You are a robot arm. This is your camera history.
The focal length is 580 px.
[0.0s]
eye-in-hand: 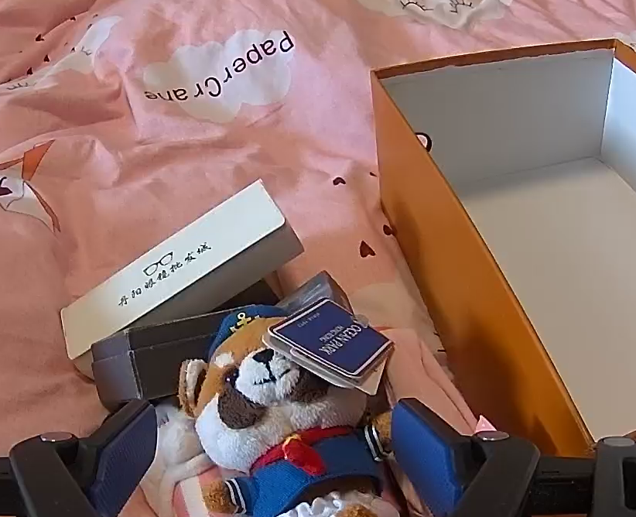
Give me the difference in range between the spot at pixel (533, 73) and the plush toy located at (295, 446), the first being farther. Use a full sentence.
The depth gap between the plush toy located at (295, 446) and the farther spot at pixel (533, 73) is 22.2 cm.
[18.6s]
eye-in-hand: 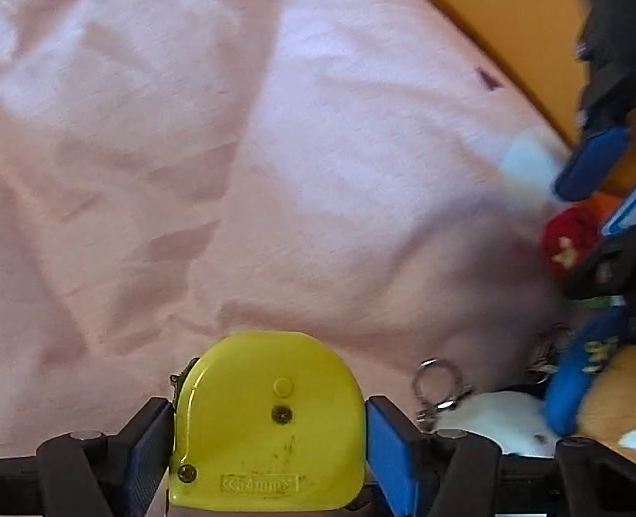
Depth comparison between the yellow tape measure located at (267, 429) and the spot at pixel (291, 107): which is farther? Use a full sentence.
Of the yellow tape measure located at (267, 429) and the spot at pixel (291, 107), the more remote from the camera is the spot at pixel (291, 107).
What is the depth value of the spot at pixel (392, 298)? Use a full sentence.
Looking through the camera, the spot at pixel (392, 298) is about 22.2 cm away.
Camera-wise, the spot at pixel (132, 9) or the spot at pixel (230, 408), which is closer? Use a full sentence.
Measured from the camera, the closer of the spot at pixel (132, 9) and the spot at pixel (230, 408) is the spot at pixel (230, 408).
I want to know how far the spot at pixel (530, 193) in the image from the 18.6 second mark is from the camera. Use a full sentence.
Relative to the camera, the spot at pixel (530, 193) in the image from the 18.6 second mark sits at a depth of 24.0 cm.
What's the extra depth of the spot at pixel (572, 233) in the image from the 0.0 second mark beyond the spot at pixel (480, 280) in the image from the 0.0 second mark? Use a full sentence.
Depth-wise, the spot at pixel (572, 233) in the image from the 0.0 second mark exceeds the spot at pixel (480, 280) in the image from the 0.0 second mark by 15.4 cm.
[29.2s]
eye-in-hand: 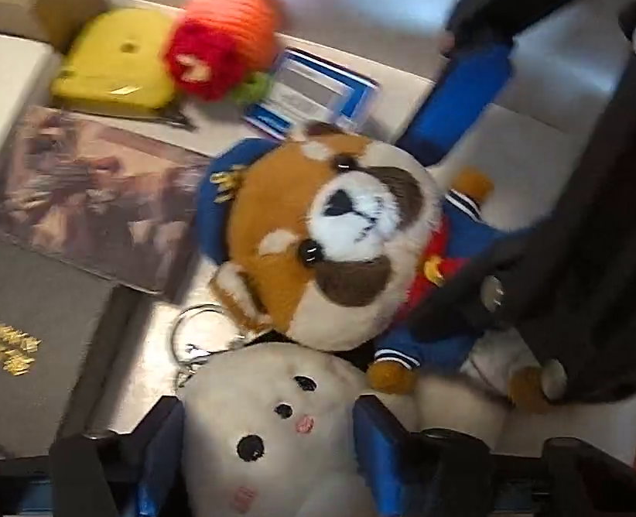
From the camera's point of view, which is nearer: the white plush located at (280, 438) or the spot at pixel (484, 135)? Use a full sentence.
Of the white plush located at (280, 438) and the spot at pixel (484, 135), the shallower in depth is the white plush located at (280, 438).
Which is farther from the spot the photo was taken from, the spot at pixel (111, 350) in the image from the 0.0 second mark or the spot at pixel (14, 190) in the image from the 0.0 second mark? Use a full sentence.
From the camera's viewpoint, the farther of the spot at pixel (111, 350) in the image from the 0.0 second mark and the spot at pixel (14, 190) in the image from the 0.0 second mark is the spot at pixel (14, 190) in the image from the 0.0 second mark.
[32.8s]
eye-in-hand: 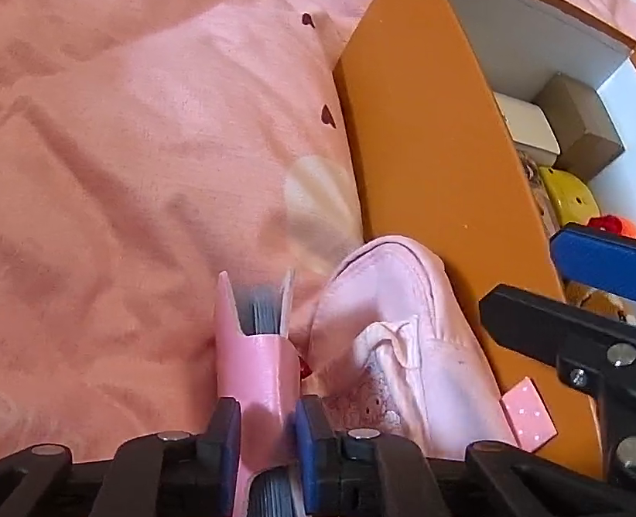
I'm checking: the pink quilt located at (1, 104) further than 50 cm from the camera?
No
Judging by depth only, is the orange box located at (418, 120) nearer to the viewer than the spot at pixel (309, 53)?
Yes
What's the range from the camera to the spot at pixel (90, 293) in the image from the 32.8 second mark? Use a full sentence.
The scene depth at the spot at pixel (90, 293) in the image from the 32.8 second mark is 21.8 cm.
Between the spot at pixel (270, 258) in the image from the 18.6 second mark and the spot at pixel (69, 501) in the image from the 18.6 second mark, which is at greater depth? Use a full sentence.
Of the spot at pixel (270, 258) in the image from the 18.6 second mark and the spot at pixel (69, 501) in the image from the 18.6 second mark, the more remote from the camera is the spot at pixel (270, 258) in the image from the 18.6 second mark.
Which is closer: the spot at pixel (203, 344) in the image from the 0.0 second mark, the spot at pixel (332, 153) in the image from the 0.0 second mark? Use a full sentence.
From the camera's viewpoint, the closer of the spot at pixel (203, 344) in the image from the 0.0 second mark and the spot at pixel (332, 153) in the image from the 0.0 second mark is the spot at pixel (203, 344) in the image from the 0.0 second mark.
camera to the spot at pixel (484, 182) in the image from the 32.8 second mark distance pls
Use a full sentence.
Along the camera's viewing axis, the spot at pixel (484, 182) in the image from the 32.8 second mark is 22.2 cm out.
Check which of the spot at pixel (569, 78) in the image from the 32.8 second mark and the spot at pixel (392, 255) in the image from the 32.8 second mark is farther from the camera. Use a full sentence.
When the spot at pixel (569, 78) in the image from the 32.8 second mark and the spot at pixel (392, 255) in the image from the 32.8 second mark are compared by camera distance, the farther is the spot at pixel (569, 78) in the image from the 32.8 second mark.
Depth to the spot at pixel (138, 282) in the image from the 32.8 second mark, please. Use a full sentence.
Measured from the camera, the spot at pixel (138, 282) in the image from the 32.8 second mark is 23.1 cm away.
